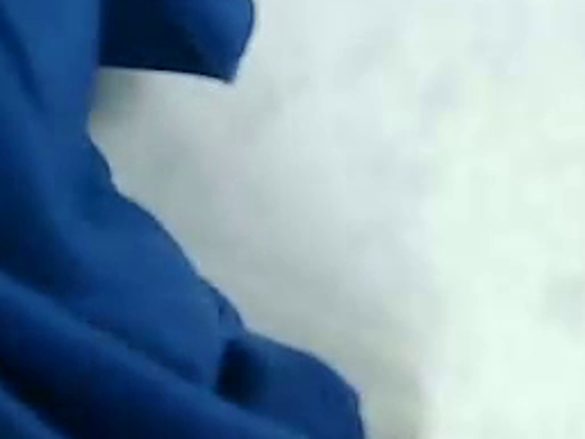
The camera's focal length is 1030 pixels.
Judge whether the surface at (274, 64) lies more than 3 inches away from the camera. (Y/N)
Y
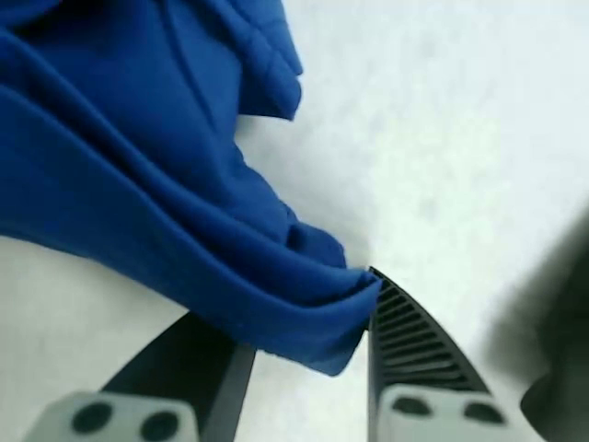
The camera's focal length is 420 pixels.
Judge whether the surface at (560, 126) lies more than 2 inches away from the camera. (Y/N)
Y
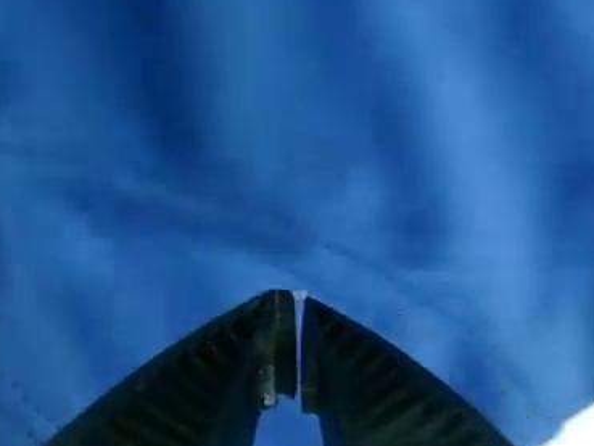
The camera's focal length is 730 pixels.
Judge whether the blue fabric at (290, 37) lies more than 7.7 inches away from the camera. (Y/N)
N
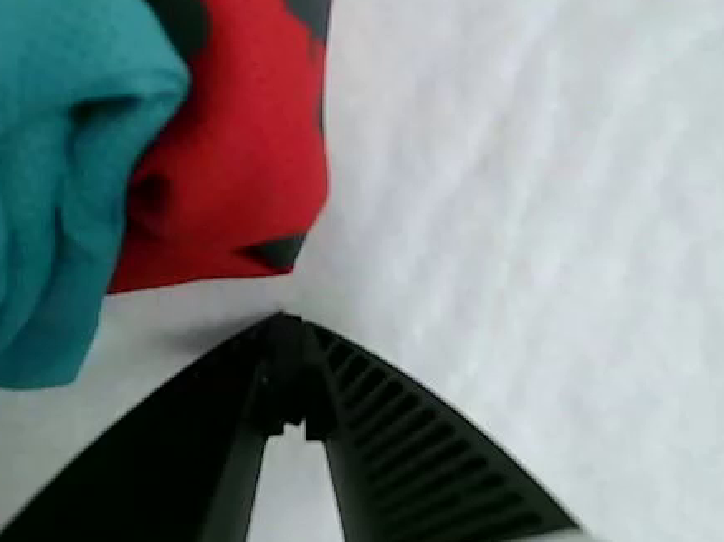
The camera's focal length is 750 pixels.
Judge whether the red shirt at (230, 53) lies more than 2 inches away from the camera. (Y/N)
Y
